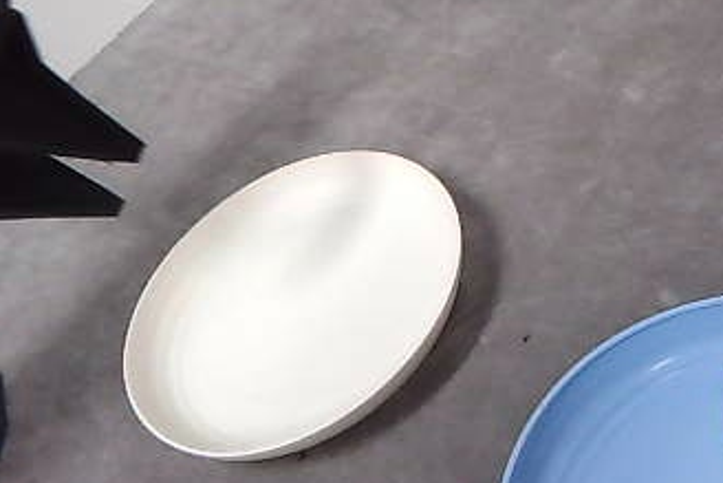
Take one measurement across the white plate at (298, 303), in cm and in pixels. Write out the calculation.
Real span ≈ 19.8 cm
Edge pixels: (155, 433), (436, 178)
Span in pixels = √((436 − 155)² + (433 − 178)²) = 379 px
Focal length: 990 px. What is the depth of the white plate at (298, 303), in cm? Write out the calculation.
Depth = focal length × real span ÷ span in pixels = 990 × 19.8 ÷ 379 = 51.7 cm
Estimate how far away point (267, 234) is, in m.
0.60
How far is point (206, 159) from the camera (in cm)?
69.6
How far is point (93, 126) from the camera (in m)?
0.49
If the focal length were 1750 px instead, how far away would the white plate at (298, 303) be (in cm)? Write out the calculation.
Depth = focal length × real span ÷ span in pixels = 1750 × 19.8 ÷ 379 = 91.4 cm
